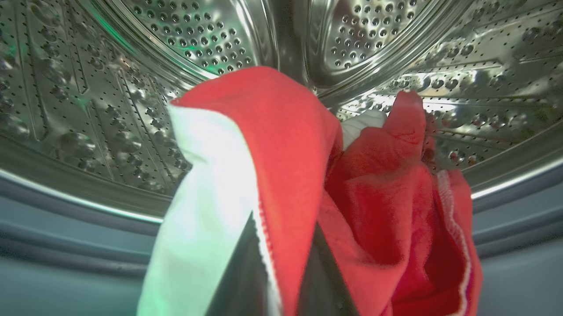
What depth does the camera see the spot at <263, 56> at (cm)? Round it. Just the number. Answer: 34
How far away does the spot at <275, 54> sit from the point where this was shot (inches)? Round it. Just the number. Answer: 13
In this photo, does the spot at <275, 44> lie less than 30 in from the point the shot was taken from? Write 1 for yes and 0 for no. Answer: 1
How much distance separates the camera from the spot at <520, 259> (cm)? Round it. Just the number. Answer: 20
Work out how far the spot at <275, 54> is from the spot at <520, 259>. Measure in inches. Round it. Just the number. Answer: 16
